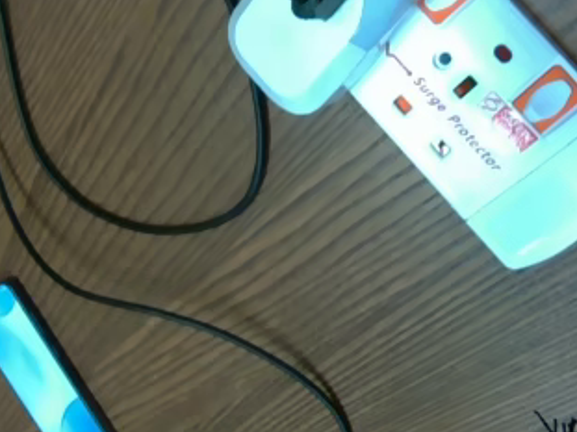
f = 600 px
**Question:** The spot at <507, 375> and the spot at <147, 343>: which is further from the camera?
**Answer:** The spot at <147, 343>

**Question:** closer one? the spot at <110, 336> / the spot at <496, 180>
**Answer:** The spot at <496, 180>

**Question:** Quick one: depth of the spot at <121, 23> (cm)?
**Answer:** About 31.8 cm

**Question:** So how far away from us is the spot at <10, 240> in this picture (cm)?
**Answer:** About 41.8 cm

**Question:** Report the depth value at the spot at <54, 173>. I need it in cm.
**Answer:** About 37.3 cm

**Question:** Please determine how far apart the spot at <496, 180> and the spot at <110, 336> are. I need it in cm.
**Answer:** About 28.0 cm

